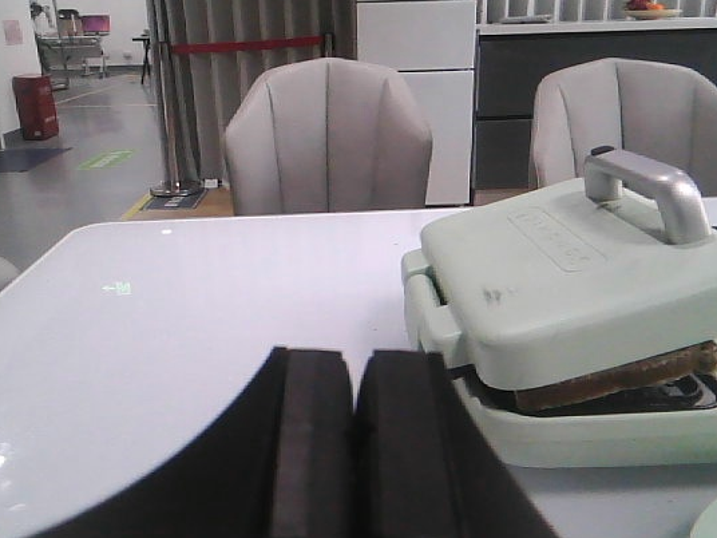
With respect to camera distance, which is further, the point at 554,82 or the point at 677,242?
the point at 554,82

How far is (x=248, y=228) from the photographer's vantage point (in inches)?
34.60

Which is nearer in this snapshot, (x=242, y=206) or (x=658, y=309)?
(x=658, y=309)

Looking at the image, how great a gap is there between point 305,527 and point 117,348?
0.539 m

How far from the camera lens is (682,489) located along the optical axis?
0.388 meters

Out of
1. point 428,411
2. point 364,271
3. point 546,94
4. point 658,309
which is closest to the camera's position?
point 428,411

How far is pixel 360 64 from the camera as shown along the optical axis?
1.612 m

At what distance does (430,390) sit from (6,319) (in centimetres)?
63.6

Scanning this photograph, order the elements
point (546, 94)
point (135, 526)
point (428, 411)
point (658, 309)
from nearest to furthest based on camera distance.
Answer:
point (135, 526) → point (428, 411) → point (658, 309) → point (546, 94)

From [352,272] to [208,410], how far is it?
0.280 m

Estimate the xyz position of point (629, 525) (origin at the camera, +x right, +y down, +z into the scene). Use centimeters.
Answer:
(14.7, 13.9, 36.3)

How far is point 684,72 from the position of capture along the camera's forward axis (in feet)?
4.445

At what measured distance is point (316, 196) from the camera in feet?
5.360

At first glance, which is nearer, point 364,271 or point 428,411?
point 428,411

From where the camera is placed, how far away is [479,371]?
368 millimetres

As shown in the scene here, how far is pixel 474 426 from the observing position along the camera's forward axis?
94mm

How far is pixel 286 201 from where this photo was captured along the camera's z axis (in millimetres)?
1615

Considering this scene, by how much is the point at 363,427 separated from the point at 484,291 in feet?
1.042

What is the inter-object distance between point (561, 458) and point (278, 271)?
0.428 meters

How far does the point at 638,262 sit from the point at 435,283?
0.155 meters

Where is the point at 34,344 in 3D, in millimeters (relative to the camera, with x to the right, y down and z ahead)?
(-285, 66, 582)

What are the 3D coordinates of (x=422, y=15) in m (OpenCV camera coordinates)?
(0.303, -1.211, 3.106)

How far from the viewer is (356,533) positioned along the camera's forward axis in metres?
0.075
